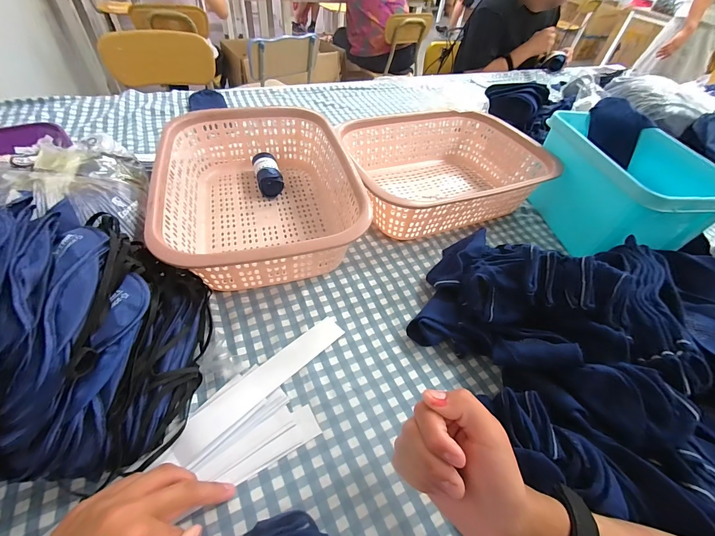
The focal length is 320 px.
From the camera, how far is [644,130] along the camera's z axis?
0.592 meters

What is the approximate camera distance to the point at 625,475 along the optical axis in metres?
0.293

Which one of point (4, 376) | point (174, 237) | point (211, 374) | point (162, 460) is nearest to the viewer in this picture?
point (4, 376)

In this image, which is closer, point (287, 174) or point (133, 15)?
point (287, 174)

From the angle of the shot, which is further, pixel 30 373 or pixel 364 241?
pixel 364 241

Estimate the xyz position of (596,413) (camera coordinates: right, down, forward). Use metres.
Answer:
(0.237, 0.144, 0.316)

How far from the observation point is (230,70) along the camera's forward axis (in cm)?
199.4

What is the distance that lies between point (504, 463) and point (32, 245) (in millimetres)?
423

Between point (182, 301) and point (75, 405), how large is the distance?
128 mm

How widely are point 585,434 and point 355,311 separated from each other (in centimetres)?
28.1

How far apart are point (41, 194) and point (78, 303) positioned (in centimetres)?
19.6

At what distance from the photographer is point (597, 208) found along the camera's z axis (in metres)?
0.507

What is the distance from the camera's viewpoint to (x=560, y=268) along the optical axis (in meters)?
0.397

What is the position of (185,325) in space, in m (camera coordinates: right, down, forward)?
(-0.184, 0.062, 0.340)

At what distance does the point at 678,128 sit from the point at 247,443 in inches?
41.55

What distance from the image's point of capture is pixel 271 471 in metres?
0.314

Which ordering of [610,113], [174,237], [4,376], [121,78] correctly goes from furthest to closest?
1. [121,78]
2. [610,113]
3. [174,237]
4. [4,376]

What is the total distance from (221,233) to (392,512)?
17.20 inches

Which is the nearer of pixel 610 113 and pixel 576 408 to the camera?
pixel 576 408

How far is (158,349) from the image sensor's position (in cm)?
31.1

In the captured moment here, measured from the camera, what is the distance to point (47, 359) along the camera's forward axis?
0.243 metres

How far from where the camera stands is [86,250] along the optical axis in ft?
0.996

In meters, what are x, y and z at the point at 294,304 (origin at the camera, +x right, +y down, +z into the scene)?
(-0.088, 0.051, 0.444)
